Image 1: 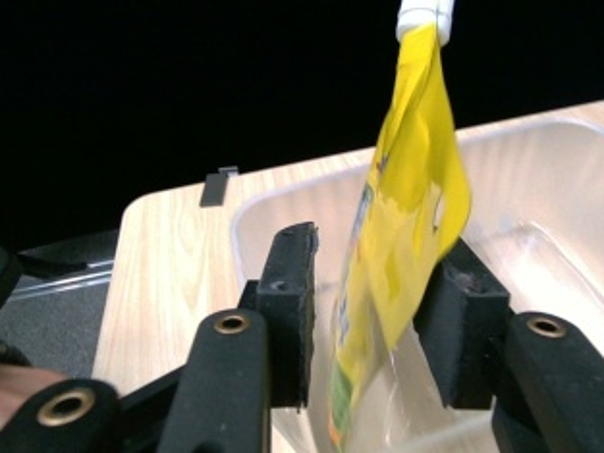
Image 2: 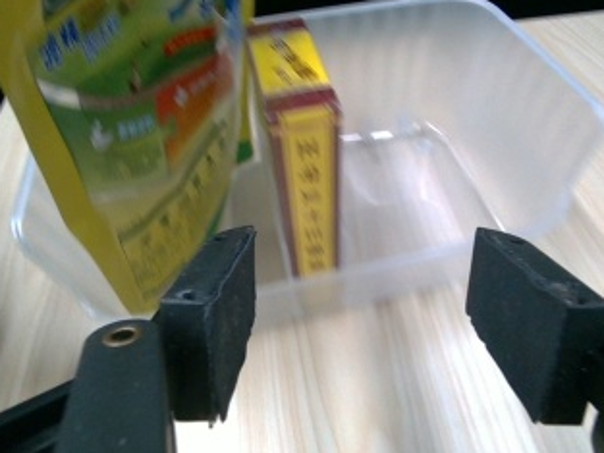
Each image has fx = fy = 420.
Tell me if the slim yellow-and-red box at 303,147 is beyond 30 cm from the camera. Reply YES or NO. NO.
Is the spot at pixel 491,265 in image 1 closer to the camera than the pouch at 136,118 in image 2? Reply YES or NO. NO.
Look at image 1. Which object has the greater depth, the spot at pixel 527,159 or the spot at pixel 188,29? The spot at pixel 188,29.
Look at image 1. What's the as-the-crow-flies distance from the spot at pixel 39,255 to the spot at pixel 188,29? 82.3 cm.
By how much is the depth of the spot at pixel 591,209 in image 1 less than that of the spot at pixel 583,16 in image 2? 12.1 cm.
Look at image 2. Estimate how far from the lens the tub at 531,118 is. 21.4 cm.
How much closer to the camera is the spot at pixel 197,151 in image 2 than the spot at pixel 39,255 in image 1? 103.9 cm.
